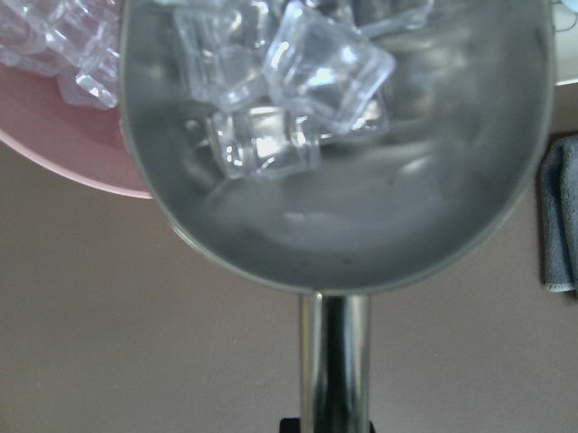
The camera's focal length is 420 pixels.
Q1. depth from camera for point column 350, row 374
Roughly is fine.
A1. I'd estimate 10 cm.

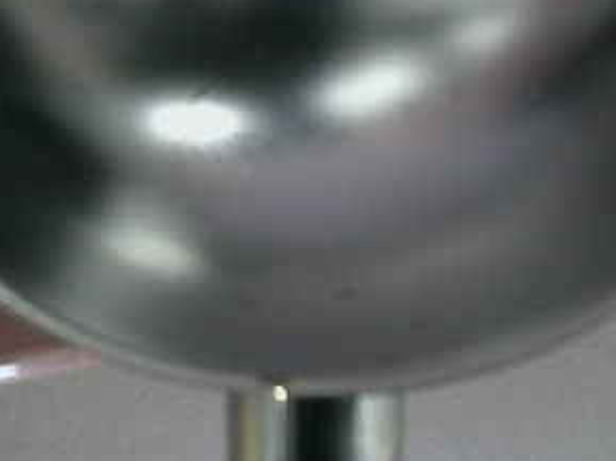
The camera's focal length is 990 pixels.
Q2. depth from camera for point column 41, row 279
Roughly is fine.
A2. I'd estimate 10 cm.

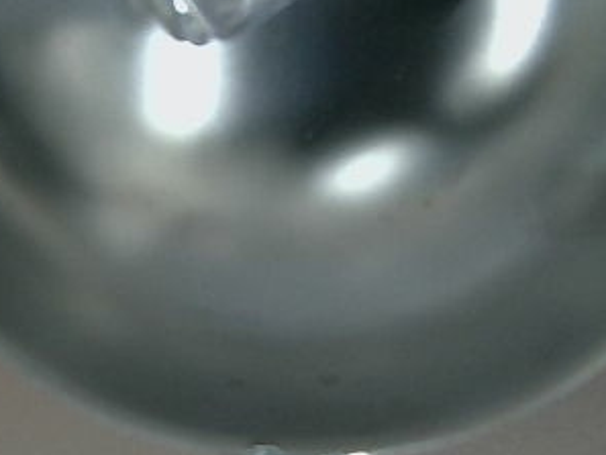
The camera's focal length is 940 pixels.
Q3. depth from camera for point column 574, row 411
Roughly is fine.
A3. I'd estimate 37 cm.

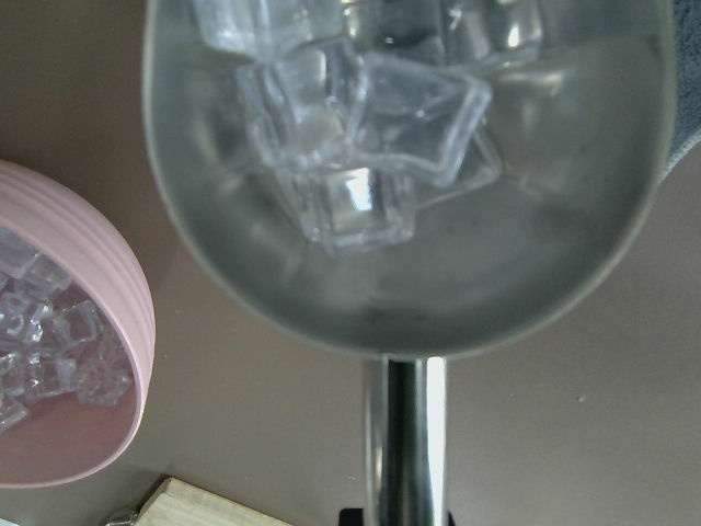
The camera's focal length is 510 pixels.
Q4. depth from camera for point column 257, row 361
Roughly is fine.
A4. I'd estimate 37 cm.

